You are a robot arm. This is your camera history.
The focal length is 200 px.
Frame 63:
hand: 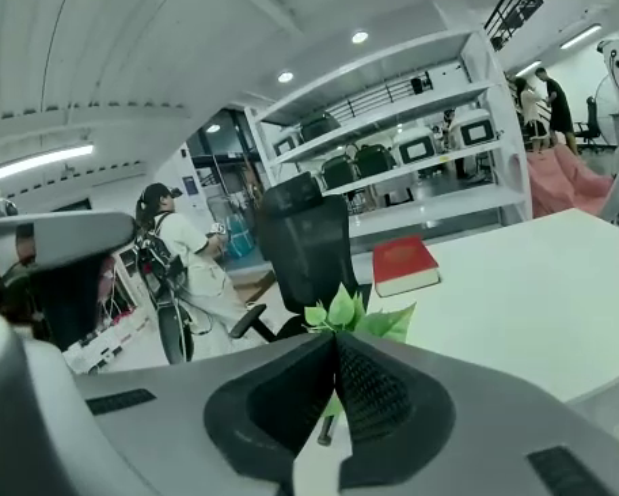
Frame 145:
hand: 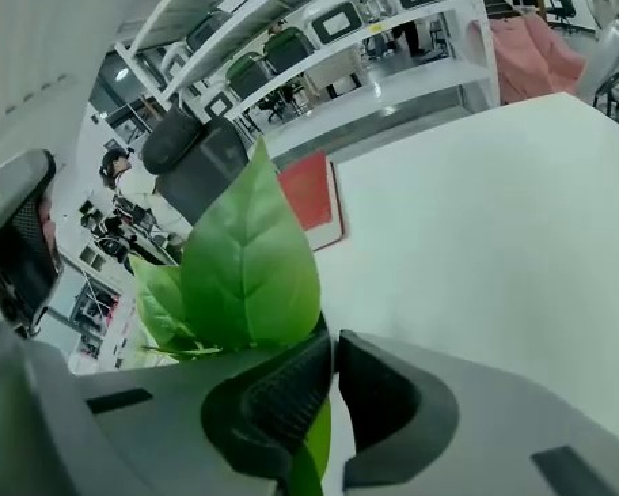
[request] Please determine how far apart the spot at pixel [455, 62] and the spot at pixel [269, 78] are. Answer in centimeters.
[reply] 131.7 centimeters
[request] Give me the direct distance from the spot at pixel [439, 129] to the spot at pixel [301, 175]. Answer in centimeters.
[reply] 32.6 centimeters
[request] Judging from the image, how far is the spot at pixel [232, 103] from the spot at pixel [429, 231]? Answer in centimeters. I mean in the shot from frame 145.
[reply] 157.6 centimeters
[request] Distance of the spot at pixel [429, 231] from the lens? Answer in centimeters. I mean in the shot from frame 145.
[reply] 25.1 centimeters
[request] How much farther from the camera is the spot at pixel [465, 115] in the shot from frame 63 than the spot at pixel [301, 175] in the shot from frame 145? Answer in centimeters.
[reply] 54.7 centimeters
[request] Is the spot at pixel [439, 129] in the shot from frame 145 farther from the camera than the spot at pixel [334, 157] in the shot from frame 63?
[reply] Nope
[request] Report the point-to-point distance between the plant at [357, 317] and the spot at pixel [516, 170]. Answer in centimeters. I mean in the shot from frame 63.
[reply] 202.2 centimeters
